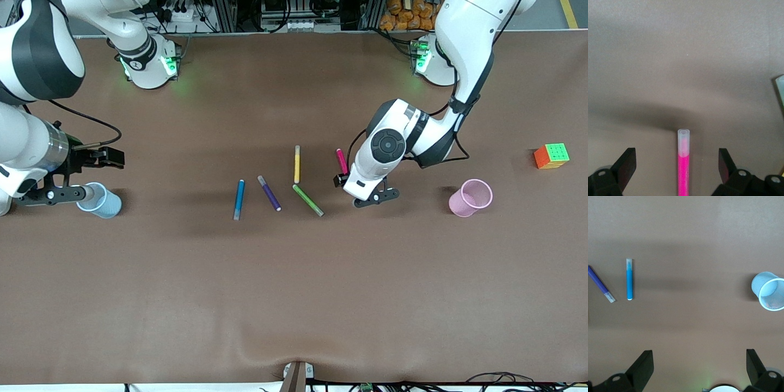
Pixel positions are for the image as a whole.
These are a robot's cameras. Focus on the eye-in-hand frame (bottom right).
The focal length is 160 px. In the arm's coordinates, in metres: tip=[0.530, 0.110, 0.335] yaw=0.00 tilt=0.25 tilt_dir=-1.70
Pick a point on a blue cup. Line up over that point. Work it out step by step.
Blue cup: pixel (773, 291)
Spot straight below the gripper: (709, 273)
Offset right in the picture ≈ 0.200 m
Offset up in the picture ≈ -0.055 m
Picture right, in the arm's axes = (cos(yaw), sin(yaw)) = (cos(0.00), sin(0.00)) = (1.000, 0.000)
Picture up, in the arm's axes = (-sin(yaw), cos(yaw)) = (0.000, 1.000)
Move = offset right * picture right + offset up * picture up = 0.200 * (1.000, 0.000) + (-0.055) * (0.000, 1.000) = (0.200, -0.055) m
Goal = tip + move = (0.530, 0.110) + (0.200, -0.055) = (0.730, 0.055) m
Length of the move = sqrt(0.200^2 + (-0.055)^2) = 0.207 m
Lined up before moving (within 0.02 m)? 0.207 >= 0.02, so no
